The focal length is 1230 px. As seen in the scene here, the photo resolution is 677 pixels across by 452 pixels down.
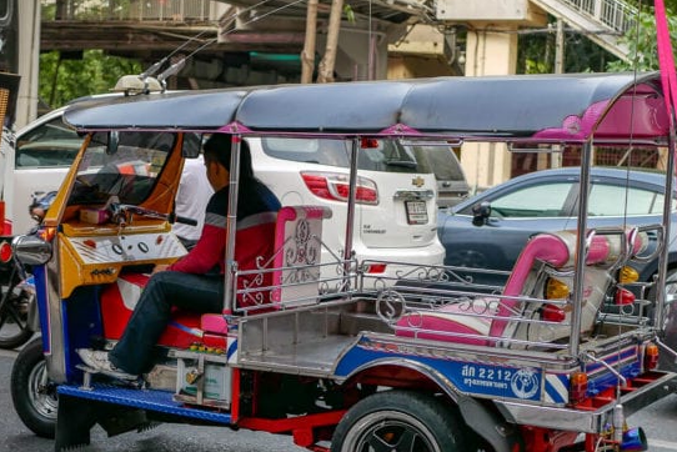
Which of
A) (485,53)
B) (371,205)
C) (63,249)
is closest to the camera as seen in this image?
(63,249)

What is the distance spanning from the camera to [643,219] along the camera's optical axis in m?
11.1

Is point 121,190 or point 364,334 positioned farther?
point 121,190

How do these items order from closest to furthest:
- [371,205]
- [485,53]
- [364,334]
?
[364,334] → [371,205] → [485,53]

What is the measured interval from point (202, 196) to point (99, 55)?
101ft

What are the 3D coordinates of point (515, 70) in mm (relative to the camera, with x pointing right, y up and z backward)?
(4024, 3539, -28217)

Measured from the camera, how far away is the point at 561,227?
11.4 meters

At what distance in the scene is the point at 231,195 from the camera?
5.90 metres

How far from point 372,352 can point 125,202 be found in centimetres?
219

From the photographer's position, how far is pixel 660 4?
493 cm

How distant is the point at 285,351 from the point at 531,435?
1.39 m

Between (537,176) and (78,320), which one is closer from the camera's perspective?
(78,320)

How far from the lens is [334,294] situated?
263 inches

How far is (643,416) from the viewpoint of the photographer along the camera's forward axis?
839 centimetres

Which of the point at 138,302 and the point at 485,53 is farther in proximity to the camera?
the point at 485,53

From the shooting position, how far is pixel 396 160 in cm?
1092

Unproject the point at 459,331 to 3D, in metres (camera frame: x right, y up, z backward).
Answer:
(0.55, -0.48, -5.58)

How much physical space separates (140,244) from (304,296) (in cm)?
108

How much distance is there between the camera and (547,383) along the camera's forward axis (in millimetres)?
5056

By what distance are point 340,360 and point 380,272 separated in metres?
2.83

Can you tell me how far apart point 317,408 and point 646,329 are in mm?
1694

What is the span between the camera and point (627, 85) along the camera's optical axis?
15.9 feet

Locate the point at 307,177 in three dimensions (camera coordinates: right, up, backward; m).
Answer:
(-0.25, 0.39, -10.12)
